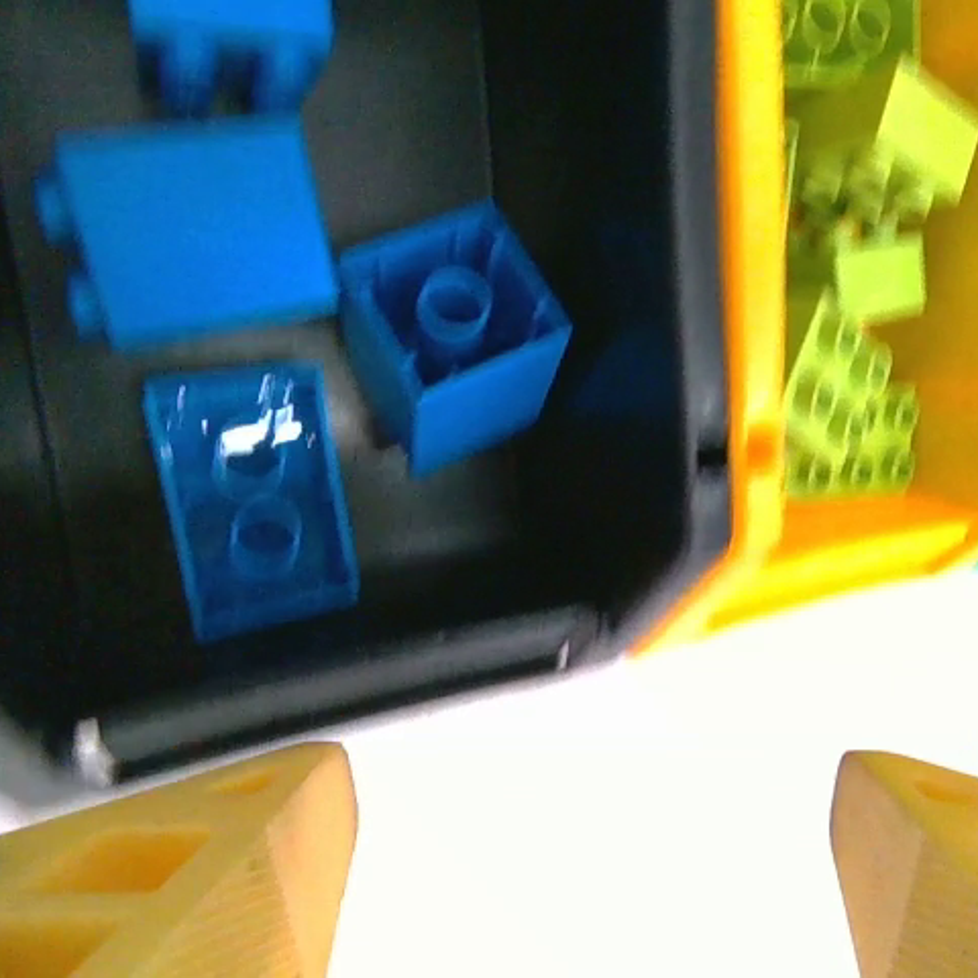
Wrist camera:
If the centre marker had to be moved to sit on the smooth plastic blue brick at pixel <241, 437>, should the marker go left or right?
left
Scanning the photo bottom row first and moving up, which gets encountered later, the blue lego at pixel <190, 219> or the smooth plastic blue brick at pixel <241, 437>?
the blue lego
